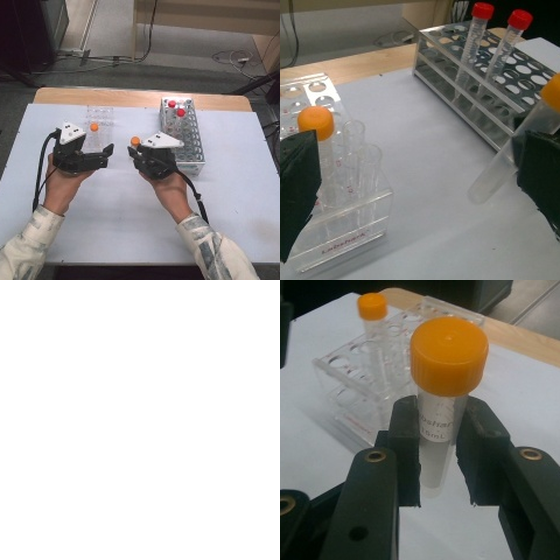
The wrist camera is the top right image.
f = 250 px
Q: Tell me the distance from the viewpoint to the held tube located at (501, 170). A rough figure will do.
A: About 173 mm
Q: Tell me the distance from the viewpoint to point (502, 81). A rough figure will do.
A: About 297 mm
Q: Tell me the distance from the viewpoint to point (338, 82). A rough figure will do.
A: About 398 mm
Q: Tell me the distance from the viewpoint to point (495, 130). A rough figure will do.
A: About 311 mm
Q: Tell me the distance from the viewpoint to point (314, 37). A rough figure will do.
A: About 1799 mm
